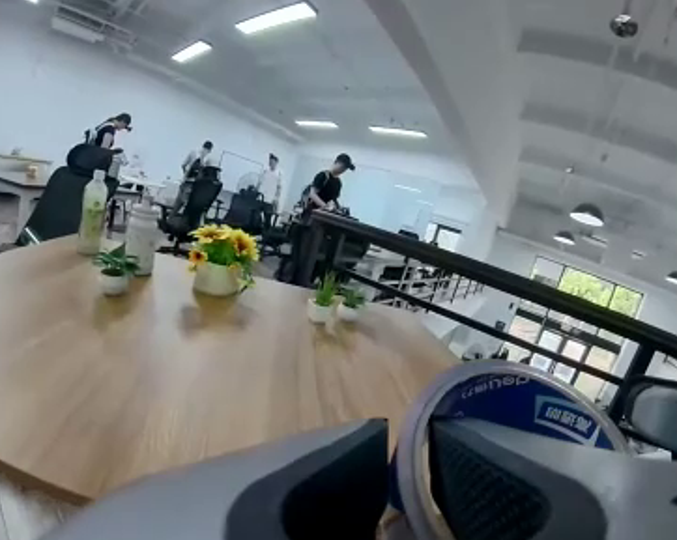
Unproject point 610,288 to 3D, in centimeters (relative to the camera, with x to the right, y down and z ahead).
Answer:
(547.3, 32.6, 406.5)

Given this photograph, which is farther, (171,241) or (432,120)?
(432,120)

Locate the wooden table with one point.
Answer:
(90, 369)

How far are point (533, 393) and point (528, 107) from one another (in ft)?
15.965

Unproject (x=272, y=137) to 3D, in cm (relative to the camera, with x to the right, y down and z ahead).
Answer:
(-155.5, -294.1, 616.1)

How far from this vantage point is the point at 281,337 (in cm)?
57.5

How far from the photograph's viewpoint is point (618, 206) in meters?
3.664

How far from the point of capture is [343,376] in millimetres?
483

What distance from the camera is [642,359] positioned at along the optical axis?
23.55 inches

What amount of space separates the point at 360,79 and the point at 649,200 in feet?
18.200

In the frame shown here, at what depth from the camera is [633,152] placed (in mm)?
2603

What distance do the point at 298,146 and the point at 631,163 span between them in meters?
6.518

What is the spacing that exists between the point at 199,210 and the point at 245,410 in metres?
3.064

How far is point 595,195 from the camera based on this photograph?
3.825 m

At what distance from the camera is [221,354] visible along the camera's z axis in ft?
1.502

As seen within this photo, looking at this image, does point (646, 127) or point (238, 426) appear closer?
point (238, 426)

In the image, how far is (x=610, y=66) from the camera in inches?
69.81

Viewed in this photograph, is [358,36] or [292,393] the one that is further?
[358,36]
